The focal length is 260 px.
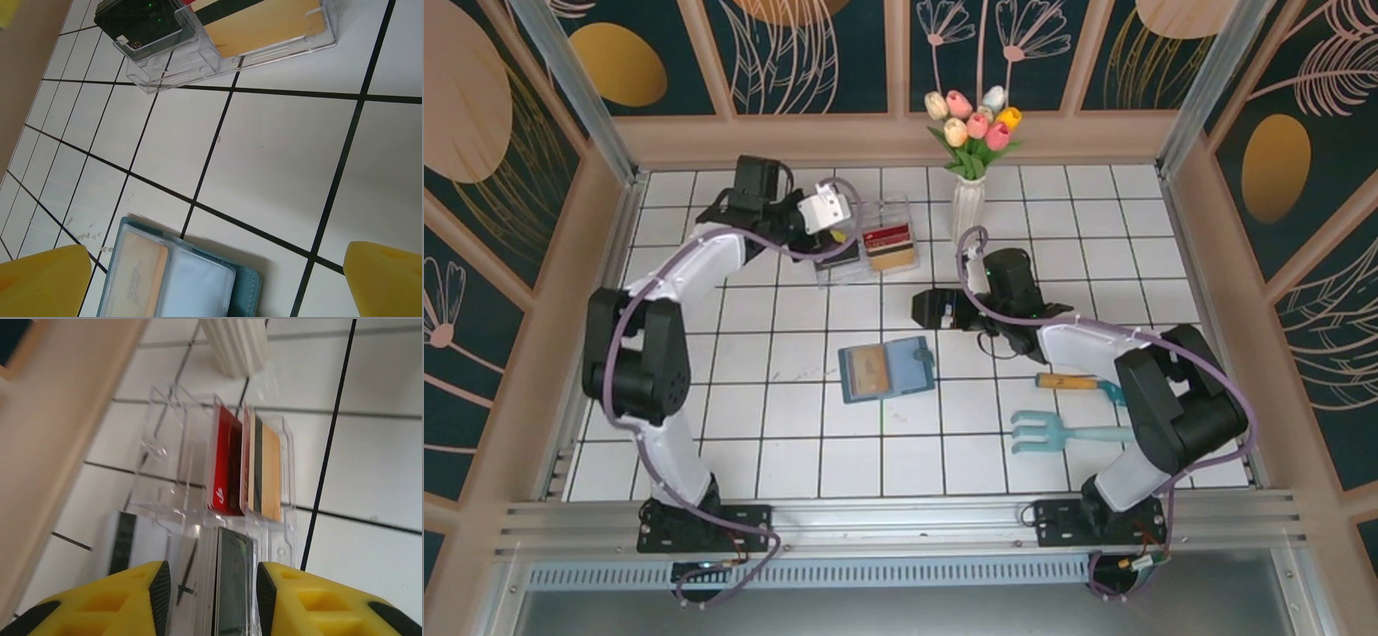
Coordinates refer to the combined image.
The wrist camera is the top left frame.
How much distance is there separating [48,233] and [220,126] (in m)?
0.30

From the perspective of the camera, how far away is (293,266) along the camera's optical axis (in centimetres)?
15.6

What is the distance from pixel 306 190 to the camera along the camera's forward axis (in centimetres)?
16.2

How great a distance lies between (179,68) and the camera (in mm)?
266

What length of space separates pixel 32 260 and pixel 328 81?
0.595 feet

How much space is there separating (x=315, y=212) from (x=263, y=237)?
3.7 centimetres

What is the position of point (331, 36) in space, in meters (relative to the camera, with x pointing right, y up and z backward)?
(0.083, 0.085, -0.176)

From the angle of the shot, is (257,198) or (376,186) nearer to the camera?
(376,186)

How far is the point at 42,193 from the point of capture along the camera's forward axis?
0.40m

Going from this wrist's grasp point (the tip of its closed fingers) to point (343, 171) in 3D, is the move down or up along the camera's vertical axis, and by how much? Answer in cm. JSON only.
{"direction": "up", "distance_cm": 2.8}

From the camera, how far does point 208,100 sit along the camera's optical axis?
23.3 centimetres

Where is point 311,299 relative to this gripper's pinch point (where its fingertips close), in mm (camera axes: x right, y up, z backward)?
(55, -44, -53)

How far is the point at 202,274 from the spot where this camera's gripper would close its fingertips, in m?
0.09

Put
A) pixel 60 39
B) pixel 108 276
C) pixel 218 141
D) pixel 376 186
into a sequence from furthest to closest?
pixel 60 39, pixel 108 276, pixel 218 141, pixel 376 186

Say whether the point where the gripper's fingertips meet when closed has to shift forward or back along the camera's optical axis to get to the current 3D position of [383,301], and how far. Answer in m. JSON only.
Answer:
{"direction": "back", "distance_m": 0.021}

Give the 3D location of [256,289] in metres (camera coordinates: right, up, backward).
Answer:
(0.027, -0.076, -0.155)

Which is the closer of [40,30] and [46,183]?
[46,183]

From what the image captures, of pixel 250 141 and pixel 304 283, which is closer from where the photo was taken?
pixel 304 283

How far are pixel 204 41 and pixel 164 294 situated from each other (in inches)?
8.17

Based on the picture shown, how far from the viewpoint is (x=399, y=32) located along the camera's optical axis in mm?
153

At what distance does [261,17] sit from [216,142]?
0.318 feet

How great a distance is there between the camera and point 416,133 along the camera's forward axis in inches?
5.35

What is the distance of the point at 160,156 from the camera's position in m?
0.25

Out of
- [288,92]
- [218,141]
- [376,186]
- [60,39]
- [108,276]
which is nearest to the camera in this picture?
[376,186]

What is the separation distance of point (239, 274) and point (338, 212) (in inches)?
2.73

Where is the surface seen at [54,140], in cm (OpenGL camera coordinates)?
(-25.5, 3.4, -42.2)

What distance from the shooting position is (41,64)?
0.58m
